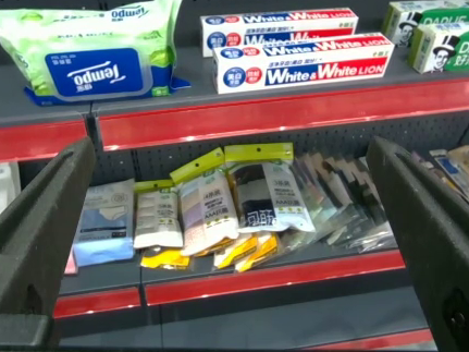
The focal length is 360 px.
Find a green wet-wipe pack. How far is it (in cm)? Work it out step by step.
Location: (91, 55)
Opposite edges: (11, 56), (173, 45)
Apparent span = sqrt((173 - 11)^2 + (56 - 45)^2) = 162 px
Actual span: about 16.7 cm
Depth = focal length * actual span / apparent span = 360 * 16.7 / 162 = 37.1 cm
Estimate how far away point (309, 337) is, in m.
0.97
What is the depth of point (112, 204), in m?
0.78
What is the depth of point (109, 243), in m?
0.72
